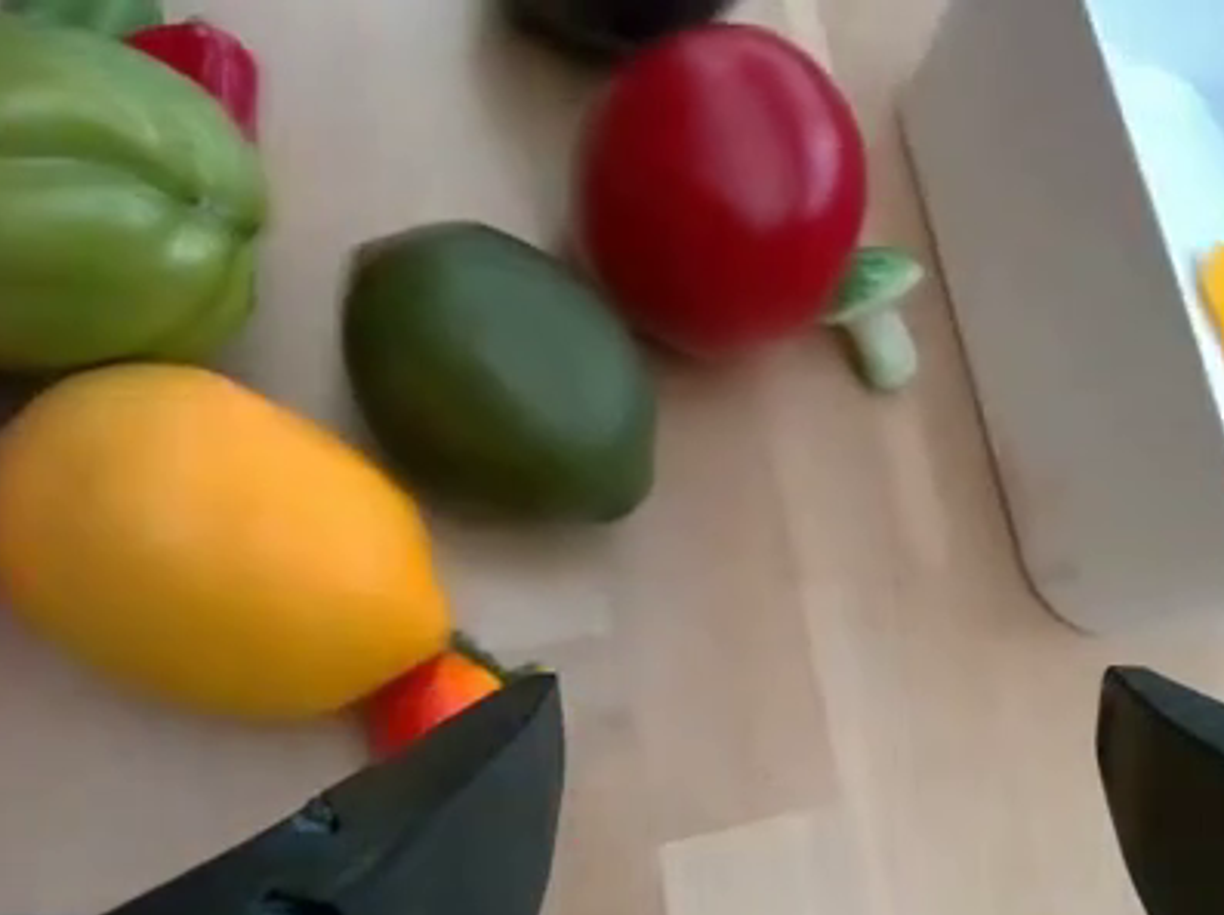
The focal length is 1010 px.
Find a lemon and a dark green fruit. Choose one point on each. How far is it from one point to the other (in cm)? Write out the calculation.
Lemon: at (211, 556), depth ≈ 15.9 cm
Dark green fruit: at (491, 352), depth ≈ 19.2 cm
Difference in the image plane ≈ 5.4 cm
Depth difference = 19.2 - 15.9 = 3.3 cm
Straight-line distance = √(difference in the image plane² + depth difference²) = √(5.4² + 3.3²) = 6.3 cm
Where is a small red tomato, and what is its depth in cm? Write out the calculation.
Pixel: (722, 149)
Opposite edges: (591, 124), (850, 253)
Size in pixels = √((850 - 591)² + (253 - 124)²) = 289 px
Actual size ≈ 6.3 cm
Distance from the camera = focal length · actual size / size in pixels = 1010 · 6.3 / 289 = 22.0 cm
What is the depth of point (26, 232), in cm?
15.3
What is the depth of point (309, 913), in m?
0.061
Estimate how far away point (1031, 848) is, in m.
0.253
